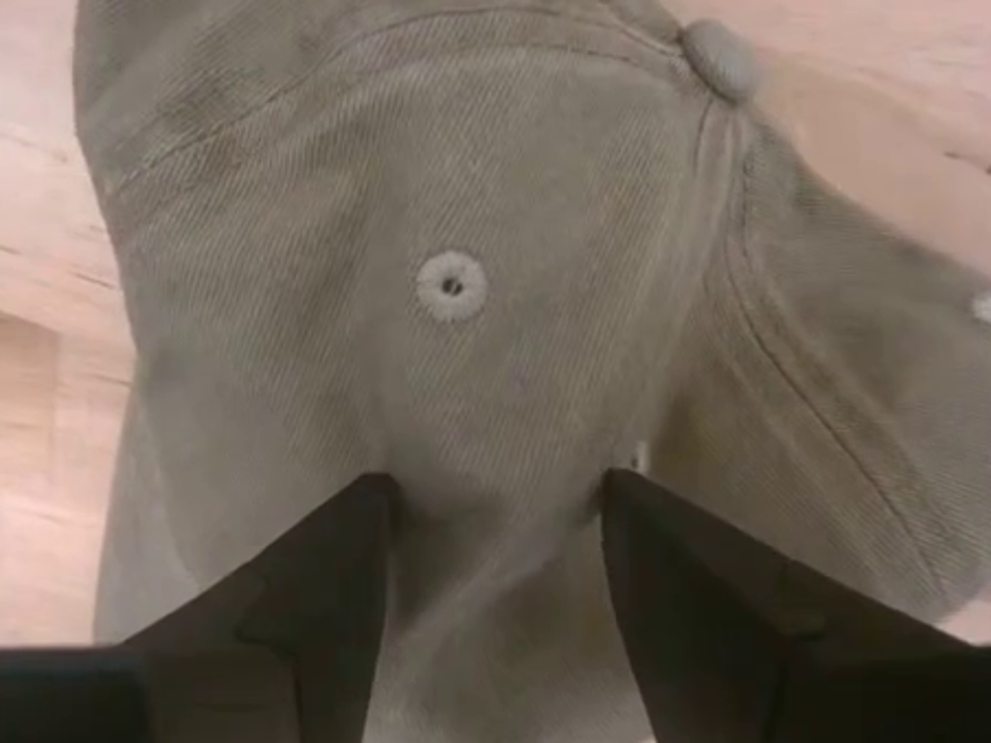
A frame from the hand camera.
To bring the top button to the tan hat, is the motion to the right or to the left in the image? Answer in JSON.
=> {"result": "left"}
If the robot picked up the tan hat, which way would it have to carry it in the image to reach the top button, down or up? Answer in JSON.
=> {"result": "up"}
